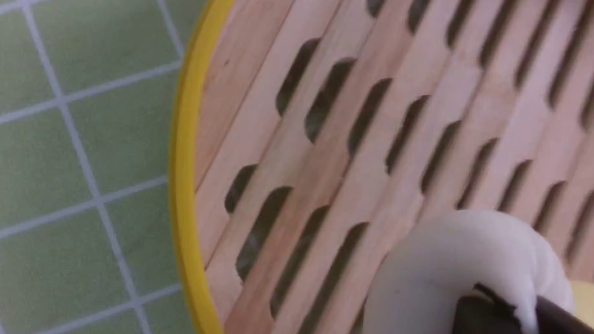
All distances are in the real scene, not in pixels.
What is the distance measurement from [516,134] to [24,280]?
0.186 m

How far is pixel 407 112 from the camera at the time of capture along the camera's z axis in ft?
0.713

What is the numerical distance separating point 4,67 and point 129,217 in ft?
0.239

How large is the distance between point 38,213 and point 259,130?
8.9 cm

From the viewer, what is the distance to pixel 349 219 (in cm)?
20.3

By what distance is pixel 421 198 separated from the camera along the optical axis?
20.9 cm

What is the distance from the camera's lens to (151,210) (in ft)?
0.723

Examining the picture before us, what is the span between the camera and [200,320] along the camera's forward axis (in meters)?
0.155

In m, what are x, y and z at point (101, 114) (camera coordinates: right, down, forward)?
(-0.074, -0.020, 0.222)

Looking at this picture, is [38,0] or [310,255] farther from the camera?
[38,0]

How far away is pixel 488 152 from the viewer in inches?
8.53

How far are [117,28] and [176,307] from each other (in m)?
0.110

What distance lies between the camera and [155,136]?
0.224 metres

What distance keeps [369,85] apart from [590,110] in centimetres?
8.3

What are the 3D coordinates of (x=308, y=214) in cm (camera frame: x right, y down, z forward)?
(0.4, 1.7, 20.2)

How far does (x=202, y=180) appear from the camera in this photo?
196mm

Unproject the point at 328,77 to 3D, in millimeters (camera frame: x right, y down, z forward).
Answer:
(11, -32, 213)

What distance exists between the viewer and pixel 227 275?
0.192 metres
